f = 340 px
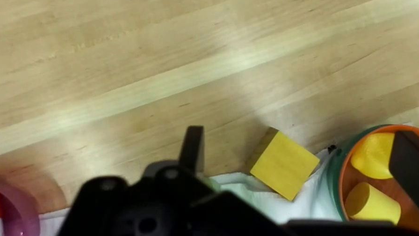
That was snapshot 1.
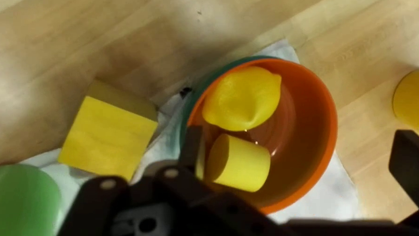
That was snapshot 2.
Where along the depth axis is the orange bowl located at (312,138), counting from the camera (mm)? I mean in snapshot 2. 291 mm
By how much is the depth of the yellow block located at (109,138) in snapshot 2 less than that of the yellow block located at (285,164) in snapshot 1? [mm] 93 mm
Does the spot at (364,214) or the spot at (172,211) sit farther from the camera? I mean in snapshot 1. the spot at (364,214)
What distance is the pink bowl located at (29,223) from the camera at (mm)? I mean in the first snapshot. 368 mm
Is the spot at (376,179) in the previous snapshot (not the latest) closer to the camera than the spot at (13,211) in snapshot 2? no
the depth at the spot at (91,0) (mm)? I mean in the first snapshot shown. 387 mm
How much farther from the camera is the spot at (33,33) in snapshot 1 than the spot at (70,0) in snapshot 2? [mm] 128 mm
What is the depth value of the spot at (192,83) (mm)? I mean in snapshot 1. 388 mm
